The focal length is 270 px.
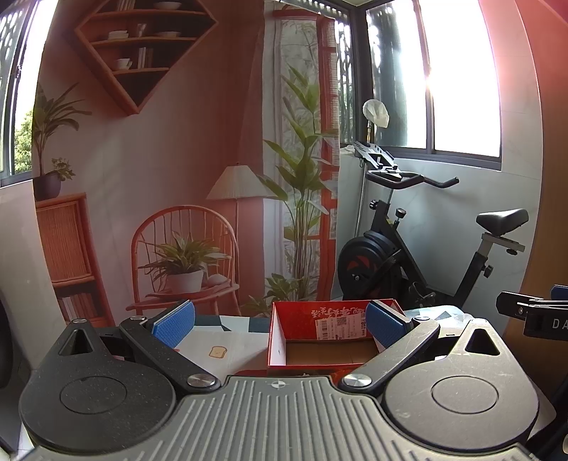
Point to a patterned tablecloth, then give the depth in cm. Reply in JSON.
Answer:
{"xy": [217, 337], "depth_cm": 69.3}

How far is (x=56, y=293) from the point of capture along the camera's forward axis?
2.279ft

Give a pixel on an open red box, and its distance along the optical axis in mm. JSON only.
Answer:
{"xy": [332, 337], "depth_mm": 650}

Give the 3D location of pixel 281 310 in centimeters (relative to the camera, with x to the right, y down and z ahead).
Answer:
(0.7, 17.5, 64.0)

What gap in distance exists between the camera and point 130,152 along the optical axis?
2.450 ft

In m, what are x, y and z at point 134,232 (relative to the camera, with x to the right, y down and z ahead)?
(-0.500, -0.023, 0.822)

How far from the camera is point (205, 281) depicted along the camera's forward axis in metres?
1.01

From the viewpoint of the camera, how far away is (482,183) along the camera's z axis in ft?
3.31

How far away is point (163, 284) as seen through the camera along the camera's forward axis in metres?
0.92

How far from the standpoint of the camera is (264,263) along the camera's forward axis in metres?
1.12

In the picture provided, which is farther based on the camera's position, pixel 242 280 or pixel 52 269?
pixel 242 280

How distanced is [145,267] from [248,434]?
95.8 cm

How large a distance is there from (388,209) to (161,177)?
3.584 ft

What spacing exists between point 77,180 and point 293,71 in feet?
3.05

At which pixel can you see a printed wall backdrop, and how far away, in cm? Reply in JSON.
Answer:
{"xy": [160, 160], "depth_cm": 80.7}

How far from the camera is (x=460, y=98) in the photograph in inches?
44.66

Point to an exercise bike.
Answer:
[408, 248]

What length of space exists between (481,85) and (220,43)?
1.40 metres

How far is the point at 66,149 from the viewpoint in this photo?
0.62 meters

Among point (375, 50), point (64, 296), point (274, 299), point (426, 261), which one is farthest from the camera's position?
point (375, 50)

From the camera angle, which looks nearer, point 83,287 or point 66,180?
point 66,180
